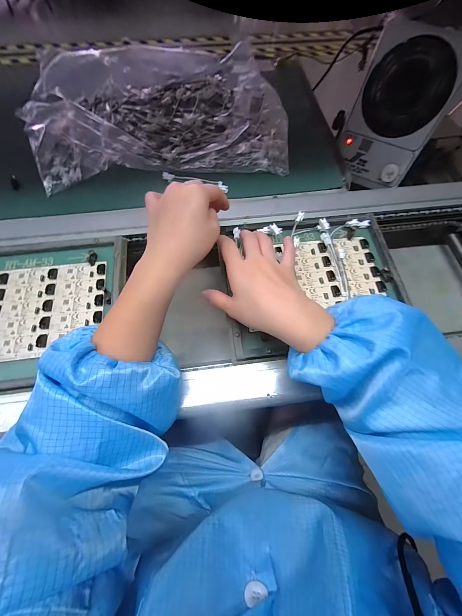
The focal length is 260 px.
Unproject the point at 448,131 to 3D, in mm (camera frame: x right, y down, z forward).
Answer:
(479, -389, 567)

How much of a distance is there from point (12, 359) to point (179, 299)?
24.4cm

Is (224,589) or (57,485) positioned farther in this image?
(224,589)

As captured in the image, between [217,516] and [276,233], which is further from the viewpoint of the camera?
[276,233]

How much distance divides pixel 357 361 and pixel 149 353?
0.631ft

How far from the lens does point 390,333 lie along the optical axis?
0.197m

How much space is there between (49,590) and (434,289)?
632 millimetres

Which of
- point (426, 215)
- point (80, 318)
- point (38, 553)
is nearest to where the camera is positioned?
point (38, 553)

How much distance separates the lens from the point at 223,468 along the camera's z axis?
1.444 ft

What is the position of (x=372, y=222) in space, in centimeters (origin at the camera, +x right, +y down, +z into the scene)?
(21.4, -12.9, 38.8)

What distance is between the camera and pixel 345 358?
0.203m

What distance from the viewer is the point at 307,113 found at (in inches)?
18.85

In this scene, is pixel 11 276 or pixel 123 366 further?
pixel 11 276

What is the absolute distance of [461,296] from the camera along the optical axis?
0.462 m

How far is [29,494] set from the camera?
178mm

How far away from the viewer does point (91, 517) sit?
205 mm

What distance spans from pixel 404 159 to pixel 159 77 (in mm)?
521

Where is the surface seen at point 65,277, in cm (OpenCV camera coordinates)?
(-23.2, -4.3, 36.0)

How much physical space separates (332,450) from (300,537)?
0.715ft

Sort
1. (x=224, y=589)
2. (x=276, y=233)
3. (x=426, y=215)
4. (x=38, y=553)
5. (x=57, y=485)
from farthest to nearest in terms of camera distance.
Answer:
(x=426, y=215)
(x=276, y=233)
(x=224, y=589)
(x=57, y=485)
(x=38, y=553)

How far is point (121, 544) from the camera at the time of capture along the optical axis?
20.4 cm

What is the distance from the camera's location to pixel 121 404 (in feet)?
0.702

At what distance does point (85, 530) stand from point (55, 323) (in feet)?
0.771
